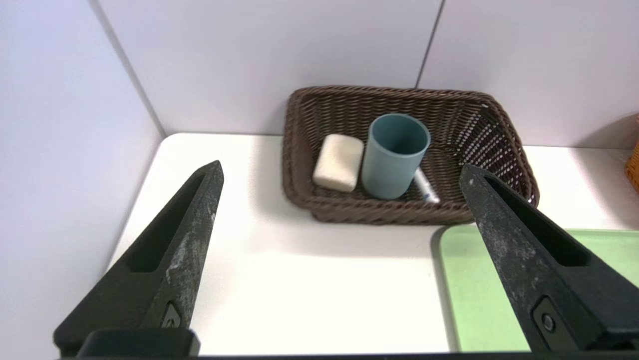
Q: Nearer to camera: the blue-grey cup @ (394,155), or the white pen @ (425,185)?
A: The blue-grey cup
Q: I need the actual distance from the cream soap bar @ (339,161) to the blue-grey cup @ (394,155), not the on-screen one. (in metres)
A: About 0.094 meters
Q: What distance separates the surface at (244,199) from the camera, in metres?
A: About 0.475 meters
Q: Give me the difference in range between the surface at (228,147) and the surface at (236,234), the first being farther. (in metres)
A: About 0.095 meters
Q: camera to the cream soap bar @ (339,161) distance pls
(in metres)
A: About 0.462 meters
Q: From the camera, how far is the surface at (105,58), in metres?
A: About 0.389 meters
Q: Compute the depth of the surface at (128,40) in camera coordinates. (in metres)
A: About 0.426 meters
Q: Depth of the surface at (287,280) from the viewer, in metres?
A: About 0.404 meters
